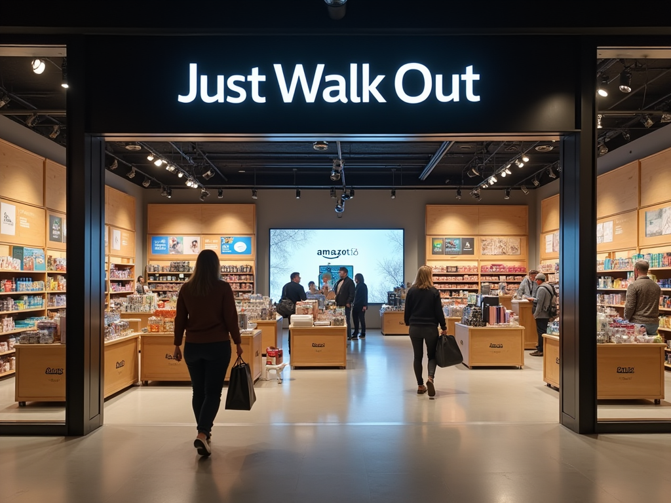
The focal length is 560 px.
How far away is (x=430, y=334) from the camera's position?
21.1ft

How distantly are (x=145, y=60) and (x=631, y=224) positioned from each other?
854 cm

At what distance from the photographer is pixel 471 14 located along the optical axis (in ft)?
15.8

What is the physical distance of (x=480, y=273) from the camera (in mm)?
15367

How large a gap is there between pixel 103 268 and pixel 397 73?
320cm

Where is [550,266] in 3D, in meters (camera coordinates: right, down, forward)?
(5.38, 0.37, 13.98)

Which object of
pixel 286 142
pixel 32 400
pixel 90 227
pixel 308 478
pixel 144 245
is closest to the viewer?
pixel 308 478

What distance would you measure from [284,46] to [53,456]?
3829 millimetres

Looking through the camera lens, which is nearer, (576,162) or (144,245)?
(576,162)

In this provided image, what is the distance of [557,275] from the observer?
13562 mm

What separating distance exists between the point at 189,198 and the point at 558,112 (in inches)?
494

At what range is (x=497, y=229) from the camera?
611 inches

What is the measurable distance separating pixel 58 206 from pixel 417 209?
30.7 ft

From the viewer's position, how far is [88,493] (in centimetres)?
344

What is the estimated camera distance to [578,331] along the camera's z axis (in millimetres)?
4895

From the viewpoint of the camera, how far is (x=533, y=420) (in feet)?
17.7

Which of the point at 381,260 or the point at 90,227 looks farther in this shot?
the point at 381,260

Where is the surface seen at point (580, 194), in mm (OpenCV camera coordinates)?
(2154, -498, 4914)

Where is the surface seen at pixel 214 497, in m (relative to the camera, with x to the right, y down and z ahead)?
(-0.73, 1.48, 3.36)

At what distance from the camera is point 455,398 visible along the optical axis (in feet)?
21.1

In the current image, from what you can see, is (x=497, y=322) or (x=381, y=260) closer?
(x=497, y=322)

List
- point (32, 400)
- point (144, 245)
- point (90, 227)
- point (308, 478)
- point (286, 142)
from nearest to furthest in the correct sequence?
point (308, 478), point (90, 227), point (32, 400), point (286, 142), point (144, 245)

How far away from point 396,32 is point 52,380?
503 centimetres
